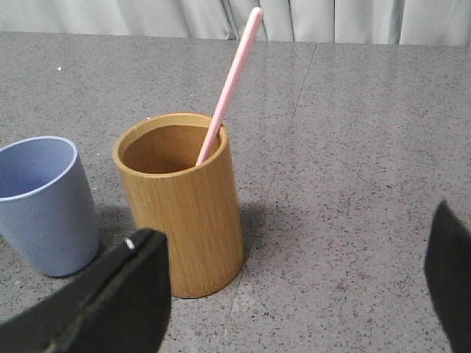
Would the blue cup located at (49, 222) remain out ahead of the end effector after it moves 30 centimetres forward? No
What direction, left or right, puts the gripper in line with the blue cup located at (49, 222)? left
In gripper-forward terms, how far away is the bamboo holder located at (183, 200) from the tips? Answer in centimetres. 17.2
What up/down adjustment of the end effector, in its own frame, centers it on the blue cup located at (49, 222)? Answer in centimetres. down 11.3
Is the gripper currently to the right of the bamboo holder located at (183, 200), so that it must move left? Yes
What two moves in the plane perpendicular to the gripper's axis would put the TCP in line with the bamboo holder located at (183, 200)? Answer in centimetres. left 7.5, down 7.8
